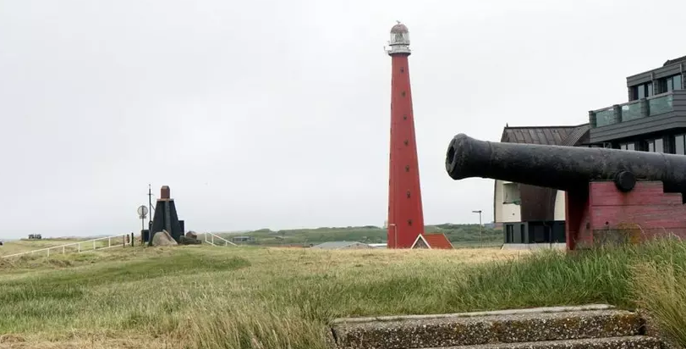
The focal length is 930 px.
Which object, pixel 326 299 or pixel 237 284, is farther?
pixel 237 284

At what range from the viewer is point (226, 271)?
1839cm

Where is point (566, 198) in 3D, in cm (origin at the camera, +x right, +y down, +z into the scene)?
(298, 32, 1236)

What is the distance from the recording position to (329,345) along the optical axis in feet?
22.8

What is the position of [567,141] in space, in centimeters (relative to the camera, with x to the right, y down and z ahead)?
(1130, -164, 4662)

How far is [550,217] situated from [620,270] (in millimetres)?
37431

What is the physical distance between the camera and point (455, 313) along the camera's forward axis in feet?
25.5

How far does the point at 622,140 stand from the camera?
37.6 metres

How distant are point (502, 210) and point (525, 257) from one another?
42.9m

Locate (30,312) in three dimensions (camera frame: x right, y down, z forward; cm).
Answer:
(-343, 151, 1021)

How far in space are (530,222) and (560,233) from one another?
1623 millimetres

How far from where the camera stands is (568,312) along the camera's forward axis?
7.70 meters

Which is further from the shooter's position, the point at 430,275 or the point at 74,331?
the point at 430,275

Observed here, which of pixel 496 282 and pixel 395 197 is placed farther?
pixel 395 197

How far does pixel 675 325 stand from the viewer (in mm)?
7247

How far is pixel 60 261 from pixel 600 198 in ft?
70.6

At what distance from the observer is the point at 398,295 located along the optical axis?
365 inches

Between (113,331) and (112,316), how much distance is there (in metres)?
1.23

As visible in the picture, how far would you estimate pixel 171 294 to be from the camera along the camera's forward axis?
10.9m

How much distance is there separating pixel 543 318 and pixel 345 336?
63.3 inches

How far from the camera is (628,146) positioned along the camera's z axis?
3784cm

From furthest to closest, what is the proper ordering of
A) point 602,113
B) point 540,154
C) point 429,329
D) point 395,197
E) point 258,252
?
point 395,197 → point 602,113 → point 258,252 → point 540,154 → point 429,329

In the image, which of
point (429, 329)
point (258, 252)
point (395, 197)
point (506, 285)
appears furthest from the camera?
point (395, 197)
